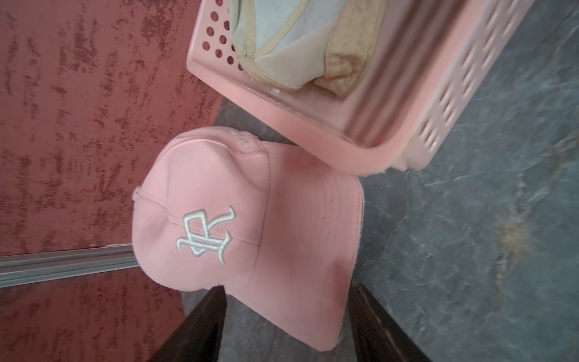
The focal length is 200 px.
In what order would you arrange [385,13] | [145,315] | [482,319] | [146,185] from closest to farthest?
[482,319]
[385,13]
[146,185]
[145,315]

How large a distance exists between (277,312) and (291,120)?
0.472ft

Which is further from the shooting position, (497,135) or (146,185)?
(146,185)

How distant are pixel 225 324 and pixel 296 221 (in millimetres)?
205

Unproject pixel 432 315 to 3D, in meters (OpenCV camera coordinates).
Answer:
(0.089, 0.077, 0.124)

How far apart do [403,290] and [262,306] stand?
0.113 m

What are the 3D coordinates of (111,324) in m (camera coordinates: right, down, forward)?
(-0.309, 0.238, 0.357)

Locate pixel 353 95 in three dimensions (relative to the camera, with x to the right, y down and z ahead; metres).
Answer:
(0.055, -0.066, 0.171)

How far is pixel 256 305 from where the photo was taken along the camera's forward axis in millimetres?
184

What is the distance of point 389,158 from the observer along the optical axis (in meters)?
0.072

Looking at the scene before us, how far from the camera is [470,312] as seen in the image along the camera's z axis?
113mm

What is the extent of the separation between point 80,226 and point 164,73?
0.306 m

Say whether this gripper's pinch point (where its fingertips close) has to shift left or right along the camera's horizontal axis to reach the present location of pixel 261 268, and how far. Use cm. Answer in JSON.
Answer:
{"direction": "left", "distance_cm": 2.2}

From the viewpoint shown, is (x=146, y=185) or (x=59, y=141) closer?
(x=146, y=185)

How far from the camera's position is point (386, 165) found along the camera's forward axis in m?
0.073

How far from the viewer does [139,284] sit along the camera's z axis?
42.5 cm

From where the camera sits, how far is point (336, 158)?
3.40 inches

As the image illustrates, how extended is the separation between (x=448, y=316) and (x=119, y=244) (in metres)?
0.557

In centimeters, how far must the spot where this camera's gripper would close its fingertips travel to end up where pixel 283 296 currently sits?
7.5

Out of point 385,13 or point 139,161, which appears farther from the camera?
point 139,161

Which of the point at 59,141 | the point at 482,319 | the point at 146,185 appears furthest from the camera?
the point at 59,141

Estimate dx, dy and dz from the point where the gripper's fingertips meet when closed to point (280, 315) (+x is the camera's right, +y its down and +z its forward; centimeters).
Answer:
(-0.6, 5.3, 7.0)

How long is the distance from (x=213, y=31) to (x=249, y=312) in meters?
0.309

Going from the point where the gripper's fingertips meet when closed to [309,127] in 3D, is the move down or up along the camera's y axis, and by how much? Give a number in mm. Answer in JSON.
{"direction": "up", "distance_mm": 74}

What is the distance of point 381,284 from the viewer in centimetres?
14.5

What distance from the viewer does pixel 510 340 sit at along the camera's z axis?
0.335 ft

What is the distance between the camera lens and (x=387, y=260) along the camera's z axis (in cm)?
14.4
